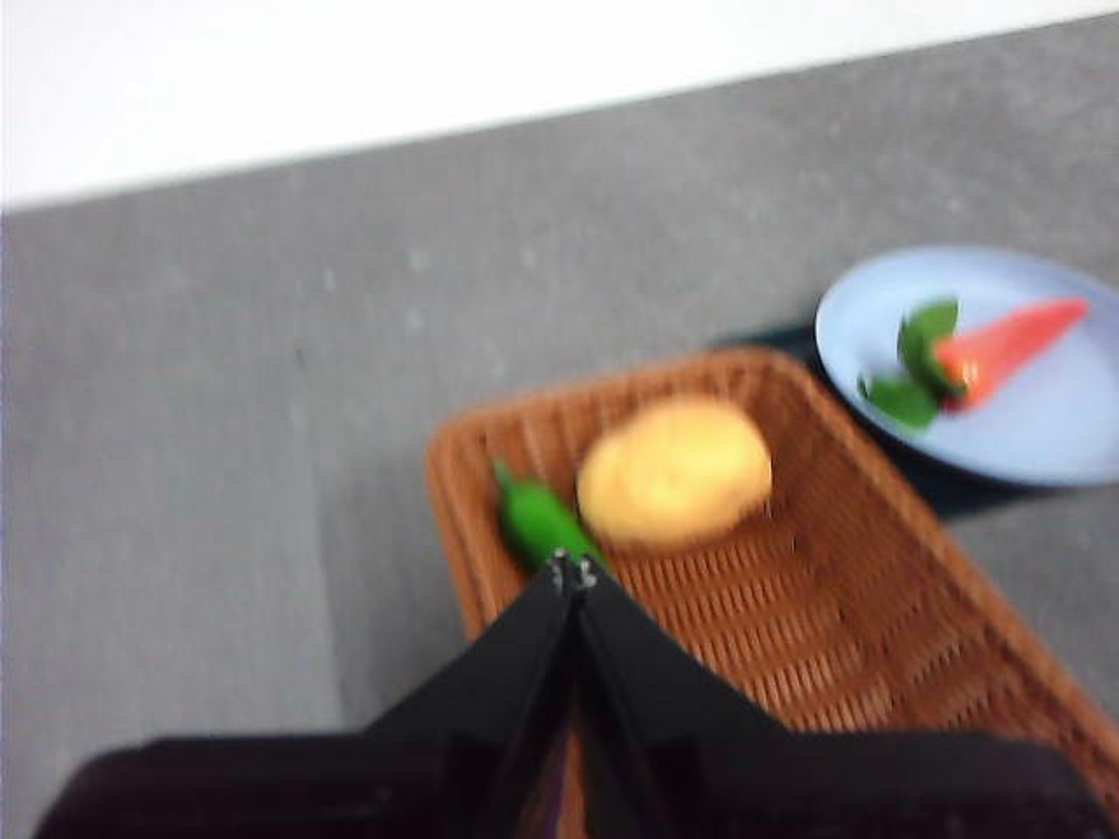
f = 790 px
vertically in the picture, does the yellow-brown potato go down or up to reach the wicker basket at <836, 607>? down
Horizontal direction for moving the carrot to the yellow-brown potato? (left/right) left
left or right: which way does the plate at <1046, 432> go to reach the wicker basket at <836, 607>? left
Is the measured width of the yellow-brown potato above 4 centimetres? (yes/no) yes
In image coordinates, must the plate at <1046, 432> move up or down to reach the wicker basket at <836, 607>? down
